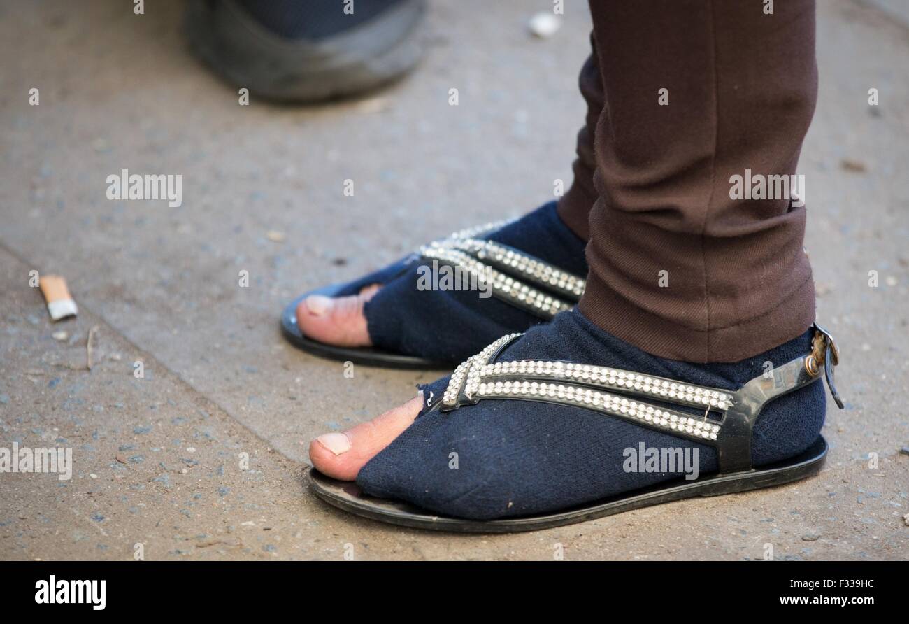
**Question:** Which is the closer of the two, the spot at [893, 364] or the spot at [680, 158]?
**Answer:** the spot at [680, 158]

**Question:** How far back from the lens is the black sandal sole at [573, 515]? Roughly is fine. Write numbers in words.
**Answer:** seventy centimetres

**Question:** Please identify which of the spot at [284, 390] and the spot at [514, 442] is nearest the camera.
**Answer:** the spot at [514, 442]

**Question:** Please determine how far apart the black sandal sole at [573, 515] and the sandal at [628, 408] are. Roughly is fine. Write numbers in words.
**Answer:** six centimetres

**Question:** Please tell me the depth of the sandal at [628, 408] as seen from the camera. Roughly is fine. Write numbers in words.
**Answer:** seventy centimetres

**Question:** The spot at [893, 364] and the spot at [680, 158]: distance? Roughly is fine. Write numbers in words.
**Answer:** twenty-six centimetres

